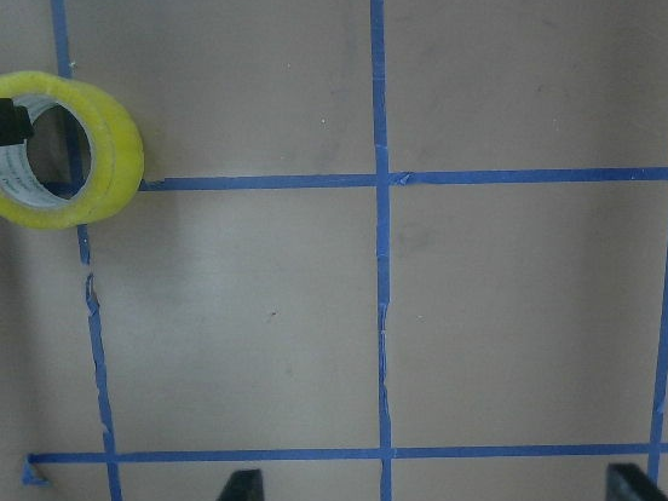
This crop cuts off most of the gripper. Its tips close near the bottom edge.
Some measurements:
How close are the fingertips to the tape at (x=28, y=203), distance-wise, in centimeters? 39.4
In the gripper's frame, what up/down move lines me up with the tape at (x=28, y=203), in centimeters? up: 8.2
